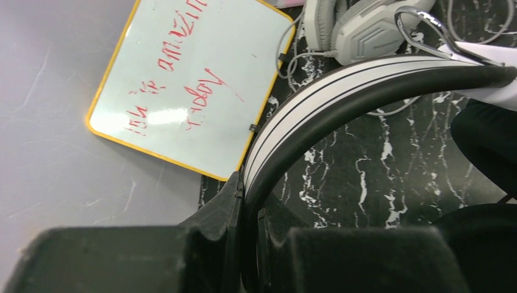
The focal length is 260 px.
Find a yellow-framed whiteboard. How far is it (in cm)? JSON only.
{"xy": [183, 91], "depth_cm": 47.6}
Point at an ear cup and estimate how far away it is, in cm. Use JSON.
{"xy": [318, 18], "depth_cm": 40.9}
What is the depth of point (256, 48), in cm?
50.8
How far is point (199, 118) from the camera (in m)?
0.488
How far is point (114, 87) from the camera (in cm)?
44.3
